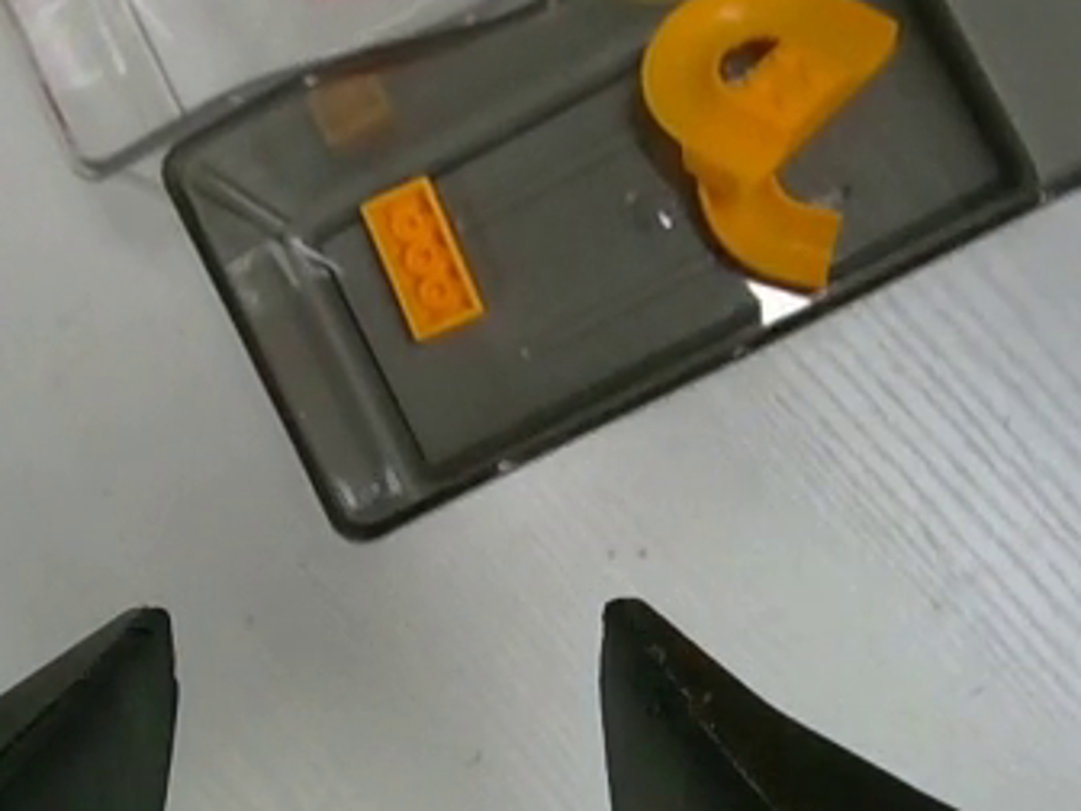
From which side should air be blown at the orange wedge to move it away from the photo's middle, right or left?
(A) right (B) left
B
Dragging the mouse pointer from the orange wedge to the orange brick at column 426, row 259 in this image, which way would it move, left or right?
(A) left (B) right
A
